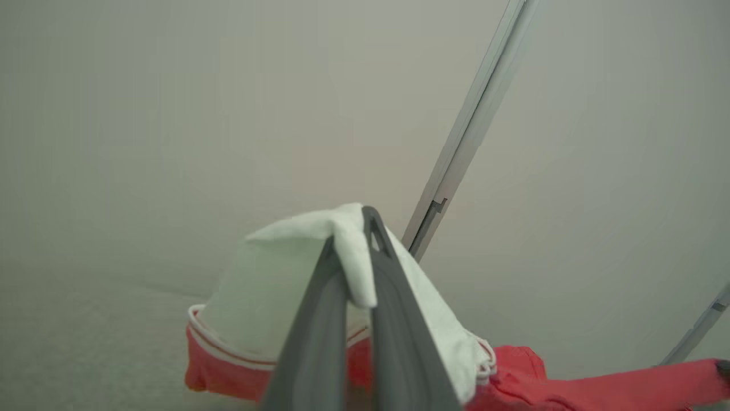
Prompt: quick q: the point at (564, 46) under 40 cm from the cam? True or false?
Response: false

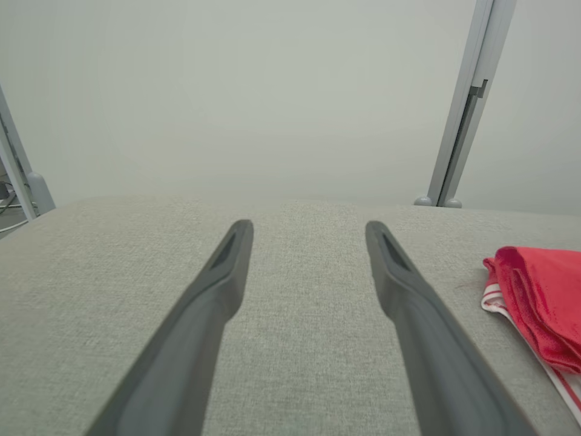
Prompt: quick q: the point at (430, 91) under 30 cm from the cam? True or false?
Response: false

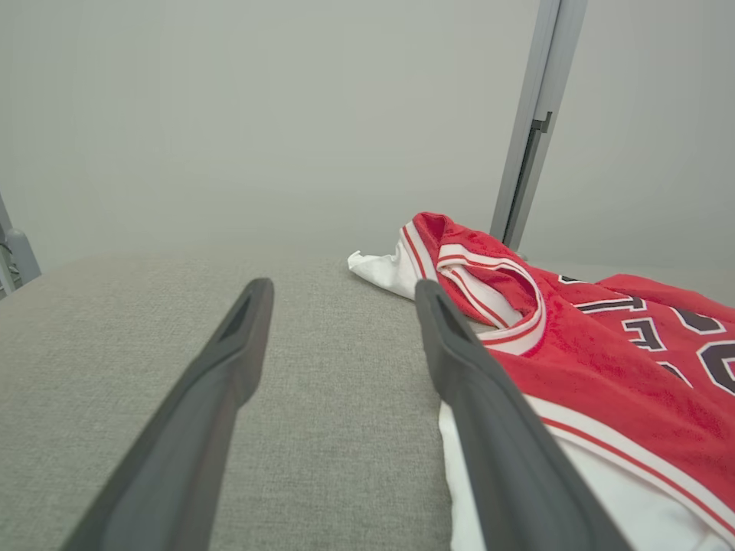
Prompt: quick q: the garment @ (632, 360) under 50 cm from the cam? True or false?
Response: true

